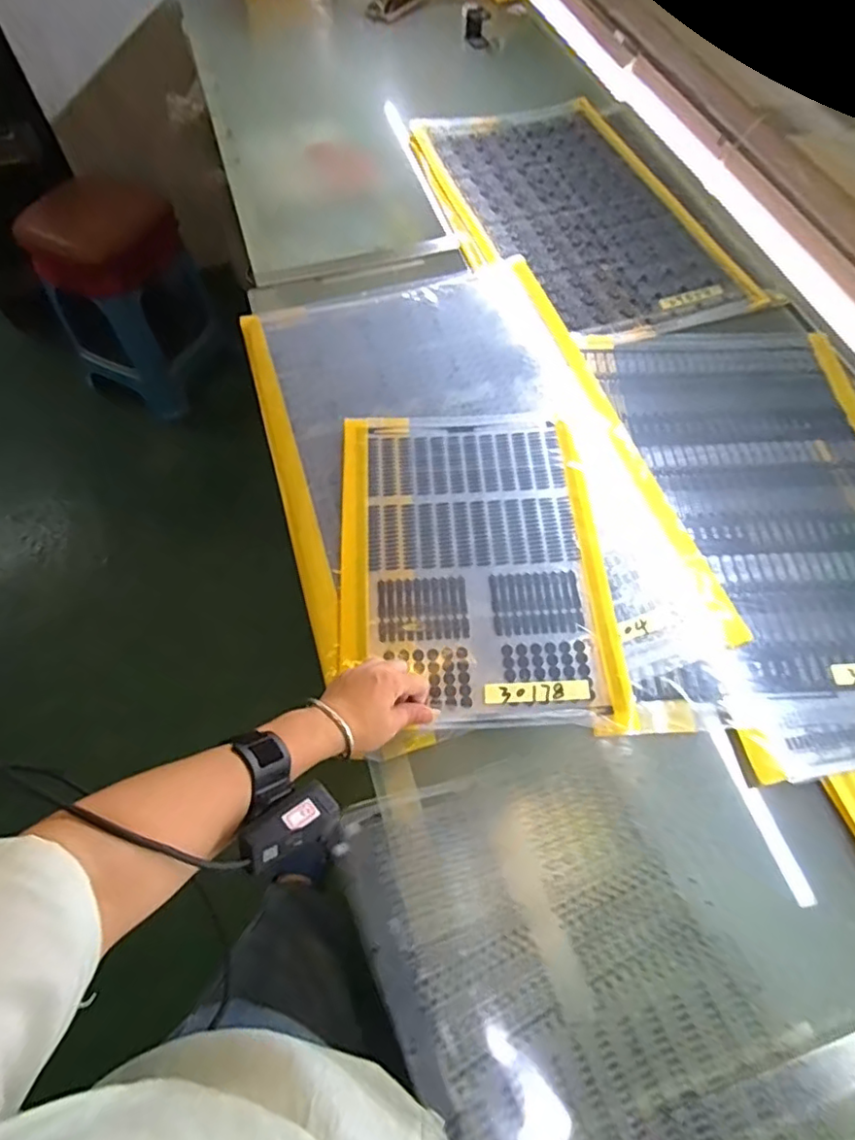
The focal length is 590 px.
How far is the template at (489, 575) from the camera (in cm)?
68.9
